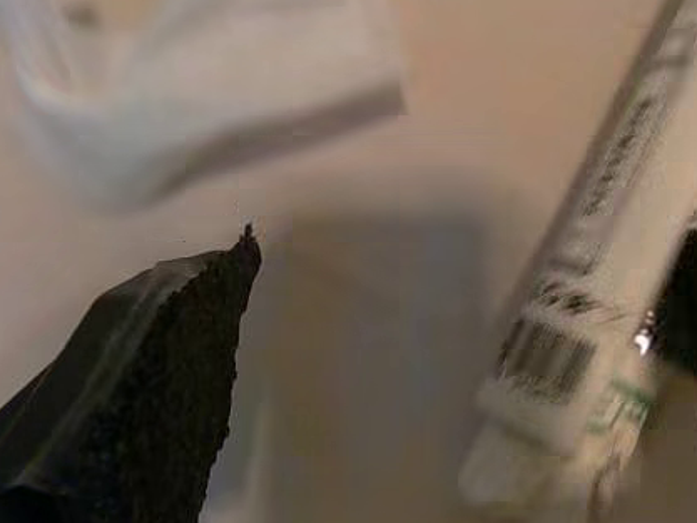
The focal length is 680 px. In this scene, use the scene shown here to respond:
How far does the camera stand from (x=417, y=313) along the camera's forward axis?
0.11m

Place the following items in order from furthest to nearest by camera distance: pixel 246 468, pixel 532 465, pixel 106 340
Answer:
pixel 246 468, pixel 532 465, pixel 106 340

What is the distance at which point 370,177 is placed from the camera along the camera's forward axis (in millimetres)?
118

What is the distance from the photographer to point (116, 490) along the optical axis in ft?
0.22

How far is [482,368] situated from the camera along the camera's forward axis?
107mm

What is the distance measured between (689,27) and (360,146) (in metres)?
0.06

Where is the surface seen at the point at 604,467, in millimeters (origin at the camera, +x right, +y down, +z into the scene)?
(35, 28, 92)

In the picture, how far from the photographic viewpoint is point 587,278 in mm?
98

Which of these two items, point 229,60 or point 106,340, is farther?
point 229,60

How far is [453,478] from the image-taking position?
0.342ft

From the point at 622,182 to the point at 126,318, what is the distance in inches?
2.94

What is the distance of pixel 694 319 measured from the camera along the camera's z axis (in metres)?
0.10

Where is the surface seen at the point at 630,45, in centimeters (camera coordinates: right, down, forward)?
(4.9, -3.7, 11.1)

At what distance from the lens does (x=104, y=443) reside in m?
0.07

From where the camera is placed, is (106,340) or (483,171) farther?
(483,171)

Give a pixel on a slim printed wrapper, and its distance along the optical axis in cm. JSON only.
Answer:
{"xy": [686, 176], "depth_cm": 9.8}

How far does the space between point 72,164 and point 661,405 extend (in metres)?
0.11
